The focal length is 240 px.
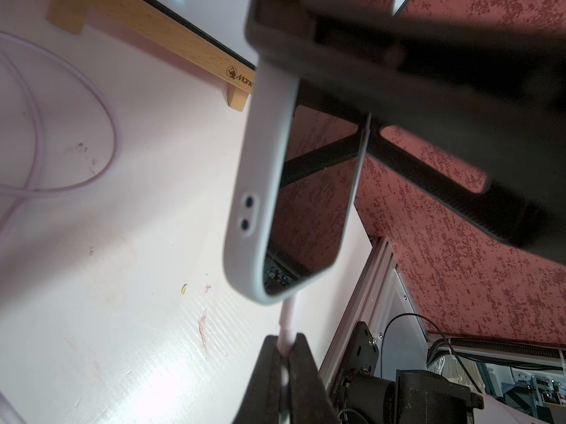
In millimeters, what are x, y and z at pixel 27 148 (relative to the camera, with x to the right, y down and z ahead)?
(-170, -39, 159)

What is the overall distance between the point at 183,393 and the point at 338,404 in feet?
0.676

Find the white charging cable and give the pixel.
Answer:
(287, 318)

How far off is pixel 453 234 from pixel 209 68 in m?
0.500

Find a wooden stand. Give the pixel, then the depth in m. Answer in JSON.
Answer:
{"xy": [167, 33], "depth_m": 0.190}

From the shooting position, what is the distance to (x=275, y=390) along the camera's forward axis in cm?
6.7

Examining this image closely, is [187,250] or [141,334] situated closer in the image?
[141,334]

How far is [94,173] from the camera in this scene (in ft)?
0.598

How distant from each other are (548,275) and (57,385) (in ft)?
2.173

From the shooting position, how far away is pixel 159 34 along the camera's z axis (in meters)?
0.188

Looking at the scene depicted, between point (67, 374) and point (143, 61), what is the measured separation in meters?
0.243

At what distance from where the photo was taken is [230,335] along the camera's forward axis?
0.766 feet

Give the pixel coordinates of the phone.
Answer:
(260,165)

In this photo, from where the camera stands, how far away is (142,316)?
0.610 ft

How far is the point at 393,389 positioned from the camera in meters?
0.277

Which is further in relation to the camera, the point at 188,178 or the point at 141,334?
the point at 188,178

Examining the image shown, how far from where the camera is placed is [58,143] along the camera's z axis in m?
0.171

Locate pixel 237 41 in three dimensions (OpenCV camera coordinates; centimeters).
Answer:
(-4.5, -15.8, 23.4)

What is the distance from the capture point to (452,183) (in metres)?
0.094

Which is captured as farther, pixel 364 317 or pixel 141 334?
pixel 364 317
